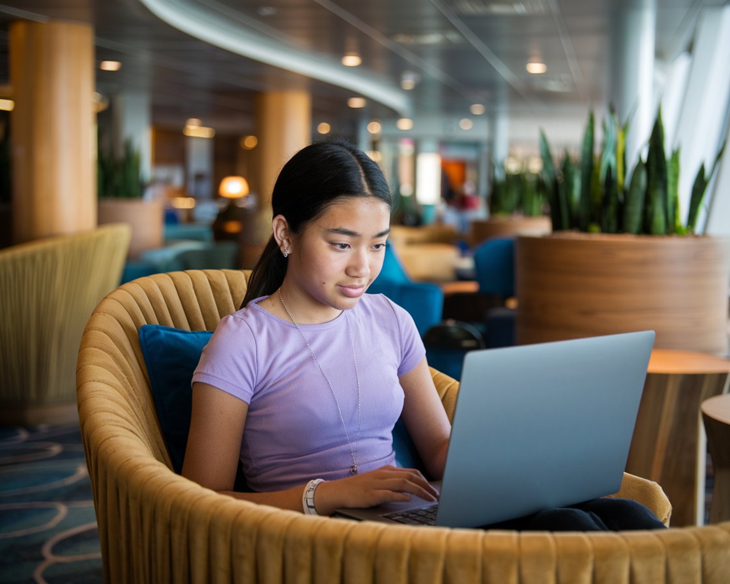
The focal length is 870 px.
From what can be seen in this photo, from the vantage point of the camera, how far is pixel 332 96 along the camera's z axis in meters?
12.1

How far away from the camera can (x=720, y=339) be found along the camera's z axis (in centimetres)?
328

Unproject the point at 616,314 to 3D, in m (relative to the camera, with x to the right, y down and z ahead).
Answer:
(0.92, 0.08, 3.20)

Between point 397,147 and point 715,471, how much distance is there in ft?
67.8

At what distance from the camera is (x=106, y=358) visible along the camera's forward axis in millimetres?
1478

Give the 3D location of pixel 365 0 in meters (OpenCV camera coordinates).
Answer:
(0.01, -2.16, 6.48)

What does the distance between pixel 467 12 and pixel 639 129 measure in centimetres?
170

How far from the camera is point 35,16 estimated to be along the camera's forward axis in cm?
573

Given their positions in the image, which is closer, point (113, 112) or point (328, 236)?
point (328, 236)

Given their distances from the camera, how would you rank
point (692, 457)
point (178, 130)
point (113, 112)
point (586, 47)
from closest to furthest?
point (692, 457), point (586, 47), point (113, 112), point (178, 130)

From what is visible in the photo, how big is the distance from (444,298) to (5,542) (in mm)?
3775

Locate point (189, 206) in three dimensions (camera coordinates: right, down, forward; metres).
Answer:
(-4.24, -2.08, 21.12)

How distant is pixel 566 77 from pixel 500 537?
35.5 ft

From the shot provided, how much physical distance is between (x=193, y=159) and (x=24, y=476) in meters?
19.7

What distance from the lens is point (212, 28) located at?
7.82 m

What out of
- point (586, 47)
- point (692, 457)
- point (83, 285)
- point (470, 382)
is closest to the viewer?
point (470, 382)

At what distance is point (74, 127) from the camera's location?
580cm

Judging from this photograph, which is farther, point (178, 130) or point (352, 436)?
point (178, 130)

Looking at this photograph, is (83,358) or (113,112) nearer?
(83,358)

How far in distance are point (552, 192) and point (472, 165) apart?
27509mm

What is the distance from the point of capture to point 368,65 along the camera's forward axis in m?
9.99

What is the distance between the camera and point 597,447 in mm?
1214

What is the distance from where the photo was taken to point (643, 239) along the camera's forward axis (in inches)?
124
